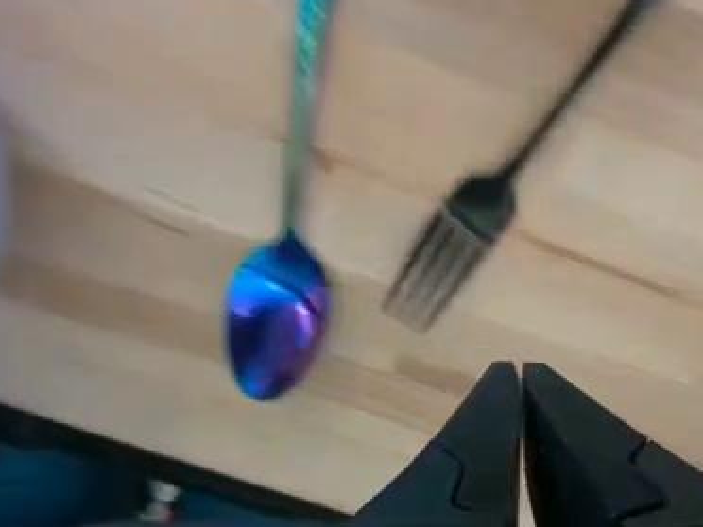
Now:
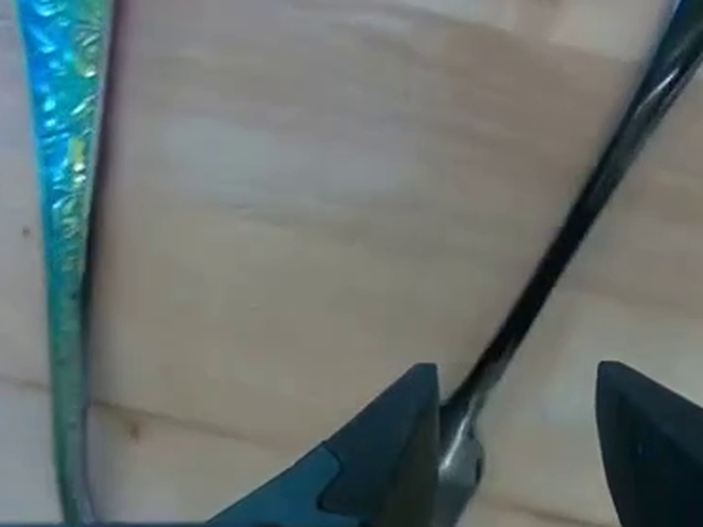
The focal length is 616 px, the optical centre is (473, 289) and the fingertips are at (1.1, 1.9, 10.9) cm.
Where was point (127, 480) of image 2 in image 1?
[321, 204]
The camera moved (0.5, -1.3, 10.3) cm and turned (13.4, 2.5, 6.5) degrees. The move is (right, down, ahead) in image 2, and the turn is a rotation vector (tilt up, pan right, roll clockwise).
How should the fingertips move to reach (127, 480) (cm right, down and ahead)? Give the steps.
Match in image 1: (321, 204)
Lens distortion: small
With the camera's turn undone = (321, 204) rotated by (-13.4, -2.5, -6.5) degrees = (292, 368)
Parallax in x = 292 − 127 = 165 px
Pixels from centre = 292 − 473 = -181 px
Depth = (focal length × move right − pixels from centre × move ahead) / parallax = (616 × 0.5 − (-181) × 10.3) / 165 = (308 − (-1864.3)) / 165 = 2172.3 / 165 = 13.2 cm
Right of the camera = (x − centre x) × depth / focal length = (127 − 473) × 13.2 / 616 = -7.4 cm
Down from the camera = (y − centre y) × depth / focal length = (480 − 289) × 13.2 / 616 = 4.1 cm
Offset = (right, down, depth) − fingertips = (-7.4, 4.1, 13.2) − (1.1, 1.9, 10.9) = (-8.5, 2.2, 2.3) cm
Would the fingertips close on that exact spot? no
